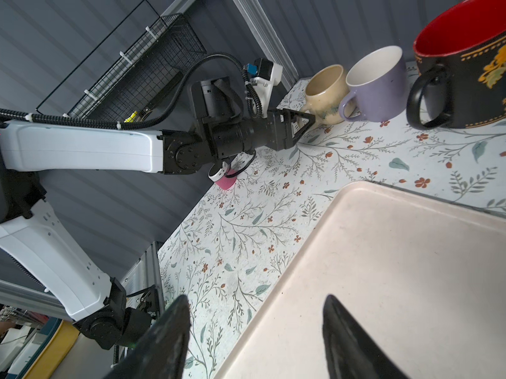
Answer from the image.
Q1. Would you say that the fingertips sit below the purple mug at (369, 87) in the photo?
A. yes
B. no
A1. A

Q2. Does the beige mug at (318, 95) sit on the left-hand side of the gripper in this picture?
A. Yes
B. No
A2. B

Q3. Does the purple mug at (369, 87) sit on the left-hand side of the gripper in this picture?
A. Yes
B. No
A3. B

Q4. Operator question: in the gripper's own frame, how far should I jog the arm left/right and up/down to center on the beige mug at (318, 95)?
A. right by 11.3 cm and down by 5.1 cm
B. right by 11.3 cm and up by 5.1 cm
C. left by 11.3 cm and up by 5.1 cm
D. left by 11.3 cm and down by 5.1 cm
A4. B

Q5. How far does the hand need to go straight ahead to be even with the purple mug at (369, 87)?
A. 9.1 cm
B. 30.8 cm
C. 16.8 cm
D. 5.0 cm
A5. B

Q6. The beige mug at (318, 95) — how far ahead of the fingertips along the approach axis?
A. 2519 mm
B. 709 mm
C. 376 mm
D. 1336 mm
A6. C

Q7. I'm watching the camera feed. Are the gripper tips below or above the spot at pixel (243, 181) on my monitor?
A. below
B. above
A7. A

